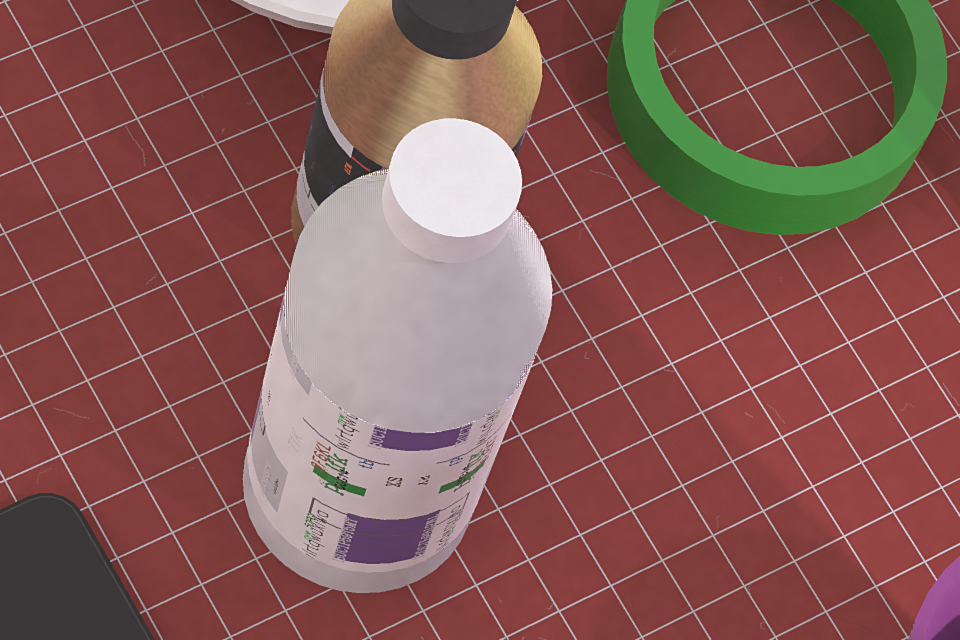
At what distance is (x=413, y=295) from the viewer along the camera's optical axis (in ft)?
2.679

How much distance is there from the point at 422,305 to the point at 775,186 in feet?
0.650

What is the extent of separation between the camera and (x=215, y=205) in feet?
3.236

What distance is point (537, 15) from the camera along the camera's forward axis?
1029mm

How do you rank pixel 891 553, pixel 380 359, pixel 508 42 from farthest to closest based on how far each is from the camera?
pixel 891 553
pixel 508 42
pixel 380 359

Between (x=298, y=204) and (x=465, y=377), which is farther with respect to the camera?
(x=298, y=204)

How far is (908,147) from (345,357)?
0.766ft

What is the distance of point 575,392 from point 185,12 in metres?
0.156

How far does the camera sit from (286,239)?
0.985m

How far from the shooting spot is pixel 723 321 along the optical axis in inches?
39.18

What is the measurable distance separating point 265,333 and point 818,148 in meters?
0.172

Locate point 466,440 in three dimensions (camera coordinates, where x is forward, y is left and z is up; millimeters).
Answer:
(863, 3, -29)

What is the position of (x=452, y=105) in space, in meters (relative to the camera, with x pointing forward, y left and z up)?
(0.892, 0.007, 0.054)

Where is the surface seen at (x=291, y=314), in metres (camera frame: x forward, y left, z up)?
(0.847, 0.045, 0.001)

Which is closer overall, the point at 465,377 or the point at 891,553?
the point at 465,377

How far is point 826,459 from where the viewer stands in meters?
0.981

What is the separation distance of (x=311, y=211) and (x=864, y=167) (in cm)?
15.7

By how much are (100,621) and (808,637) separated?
18.9 cm

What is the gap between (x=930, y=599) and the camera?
0.850m

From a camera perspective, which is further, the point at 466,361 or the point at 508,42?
the point at 508,42

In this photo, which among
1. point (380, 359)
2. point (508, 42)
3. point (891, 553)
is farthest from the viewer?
point (891, 553)

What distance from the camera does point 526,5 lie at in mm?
1030

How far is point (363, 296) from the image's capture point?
0.823 meters
